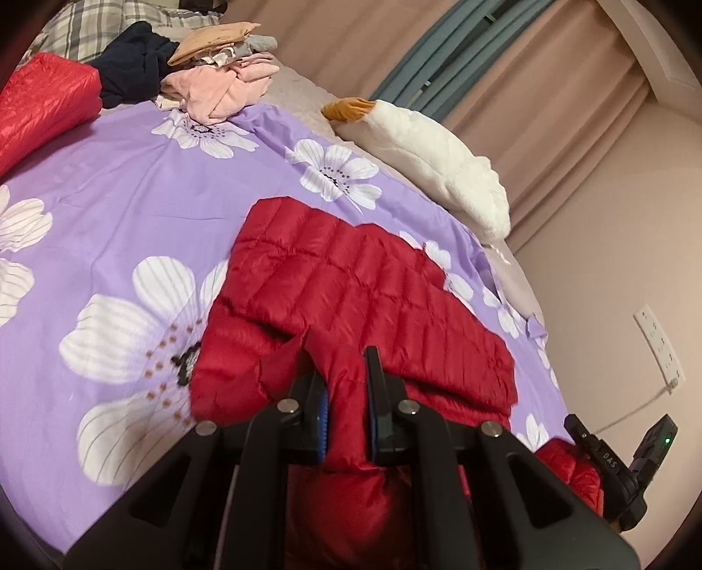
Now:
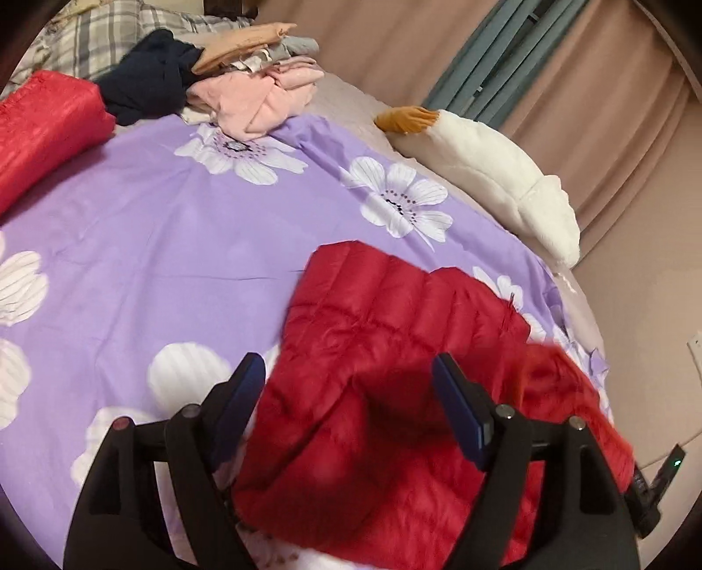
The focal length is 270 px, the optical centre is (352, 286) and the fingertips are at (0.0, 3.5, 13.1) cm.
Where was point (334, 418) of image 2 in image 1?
[268, 314]
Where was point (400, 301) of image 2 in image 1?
[319, 237]
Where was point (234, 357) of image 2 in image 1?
[198, 267]
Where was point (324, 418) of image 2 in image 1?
[260, 313]
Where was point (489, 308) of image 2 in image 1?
[401, 253]
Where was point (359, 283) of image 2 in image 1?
[288, 225]
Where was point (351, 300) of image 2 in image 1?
[281, 236]
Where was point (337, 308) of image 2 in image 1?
[271, 241]
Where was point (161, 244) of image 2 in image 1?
[146, 193]
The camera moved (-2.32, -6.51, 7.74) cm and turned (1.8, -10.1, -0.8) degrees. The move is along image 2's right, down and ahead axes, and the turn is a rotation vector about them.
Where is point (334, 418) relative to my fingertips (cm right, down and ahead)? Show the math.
In image 1: (268, 314)
Lens distortion: too large to triangulate
Depth by eye: about 14.6 cm
Right of the camera: about -1.1 cm
Down from the camera: about 7.9 cm
From the fingertips = (right, down, depth) - fingertips = (-1.1, 7.9, 14.6) - (0.0, 3.5, 13.1) = (-1.1, 4.4, 1.5) cm
Between the fingers? no
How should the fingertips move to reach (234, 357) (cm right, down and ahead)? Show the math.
In image 1: (198, 267)
Lens distortion: too large to triangulate
Depth by eye: about 17.7 cm
Right of the camera: about -8.5 cm
Down from the camera: about 5.1 cm
From the fingertips = (right, down, depth) - fingertips = (-8.5, 5.1, 17.7) - (0.0, 3.5, 13.1) = (-8.5, 1.6, 4.6) cm
Between the fingers? no
